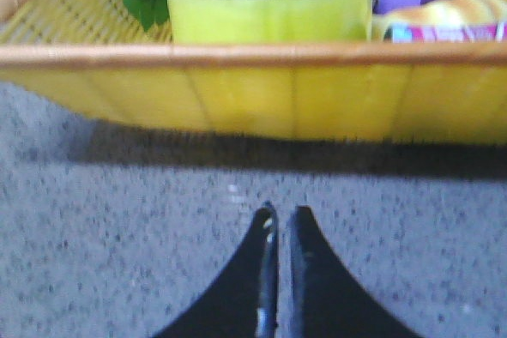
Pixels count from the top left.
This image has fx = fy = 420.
Question: Based on the wrist camera, what up or down move of the end effector aligns it with the yellow tape roll at (319, 8)? In inches, please. Number only. Count up as positive.
Answer: 2.1

Question: I'm trying to aim at the yellow wicker basket at (73, 46) — tell me the sideways and up/down shift. In inches, please. Number only. Count right and up as positive.
Answer: (-3.2, 1.6)

Question: How far forward of the tool tip is the yellow tape roll at (319, 8), along the tool axis? In inches, please. Number only.
Answer: 4.0

